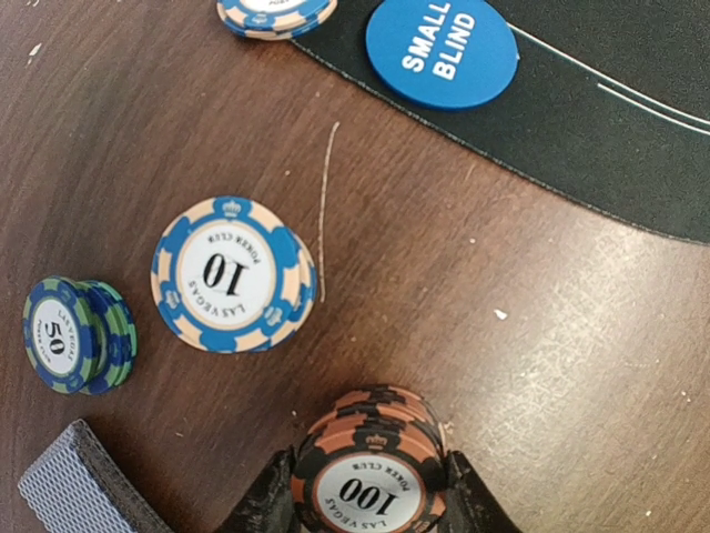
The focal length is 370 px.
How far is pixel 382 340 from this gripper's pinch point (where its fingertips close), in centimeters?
3.9

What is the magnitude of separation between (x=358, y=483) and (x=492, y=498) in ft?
0.107

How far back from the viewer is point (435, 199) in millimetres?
108

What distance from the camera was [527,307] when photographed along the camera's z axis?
109mm

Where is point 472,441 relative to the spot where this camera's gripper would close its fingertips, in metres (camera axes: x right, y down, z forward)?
(0.034, 0.000, 0.018)

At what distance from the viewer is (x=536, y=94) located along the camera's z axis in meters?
0.103

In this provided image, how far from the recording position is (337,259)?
110 mm

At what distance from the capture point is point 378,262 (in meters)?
0.109

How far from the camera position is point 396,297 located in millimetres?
110

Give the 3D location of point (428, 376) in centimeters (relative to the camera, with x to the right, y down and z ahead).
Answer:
(1.9, 3.0, 11.0)

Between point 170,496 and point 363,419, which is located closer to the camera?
point 363,419

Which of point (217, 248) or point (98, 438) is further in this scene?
point (98, 438)

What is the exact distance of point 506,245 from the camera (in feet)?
0.355

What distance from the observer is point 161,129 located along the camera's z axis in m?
0.109

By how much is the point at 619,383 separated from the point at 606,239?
2.04 inches

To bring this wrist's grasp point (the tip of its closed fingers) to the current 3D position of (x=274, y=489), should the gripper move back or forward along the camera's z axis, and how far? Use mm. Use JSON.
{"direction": "back", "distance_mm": 20}

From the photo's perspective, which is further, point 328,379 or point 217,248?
point 328,379

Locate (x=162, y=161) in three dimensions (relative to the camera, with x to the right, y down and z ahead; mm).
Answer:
(-69, -39, 110)

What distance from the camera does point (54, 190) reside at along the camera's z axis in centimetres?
11.1

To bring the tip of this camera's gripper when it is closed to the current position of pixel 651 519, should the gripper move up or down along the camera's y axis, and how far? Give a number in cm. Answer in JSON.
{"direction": "down", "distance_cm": 5.7}

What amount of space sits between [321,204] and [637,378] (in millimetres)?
127

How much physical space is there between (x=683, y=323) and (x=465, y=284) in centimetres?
9.4

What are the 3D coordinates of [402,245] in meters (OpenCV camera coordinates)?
(0.011, -0.009, 0.109)

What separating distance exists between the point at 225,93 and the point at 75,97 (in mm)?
74

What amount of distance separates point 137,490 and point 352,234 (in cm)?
13.2
